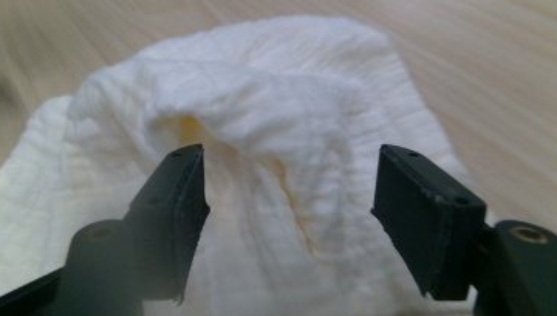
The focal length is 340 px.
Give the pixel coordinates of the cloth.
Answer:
(259, 141)

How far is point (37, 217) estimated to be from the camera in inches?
6.03

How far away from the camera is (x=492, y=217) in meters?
0.12

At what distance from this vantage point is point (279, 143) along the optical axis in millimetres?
119

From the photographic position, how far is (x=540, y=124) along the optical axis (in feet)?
0.46

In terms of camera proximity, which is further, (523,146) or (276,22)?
(276,22)

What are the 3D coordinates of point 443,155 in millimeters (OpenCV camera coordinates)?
(65, -1, 135)

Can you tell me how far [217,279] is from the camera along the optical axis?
125mm

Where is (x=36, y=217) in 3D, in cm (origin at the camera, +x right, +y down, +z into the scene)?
(-11.5, 2.8, 15.3)

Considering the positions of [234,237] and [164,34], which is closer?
[234,237]

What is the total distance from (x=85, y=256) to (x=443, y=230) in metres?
0.07

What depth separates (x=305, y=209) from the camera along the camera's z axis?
12.8 cm

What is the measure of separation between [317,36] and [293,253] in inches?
4.51

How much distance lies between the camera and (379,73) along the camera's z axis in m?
0.16

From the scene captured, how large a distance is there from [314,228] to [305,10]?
0.13 m

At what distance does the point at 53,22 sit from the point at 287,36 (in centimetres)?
18.4

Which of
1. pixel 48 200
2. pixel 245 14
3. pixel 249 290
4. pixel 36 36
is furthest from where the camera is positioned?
pixel 36 36

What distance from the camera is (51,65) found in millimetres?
211
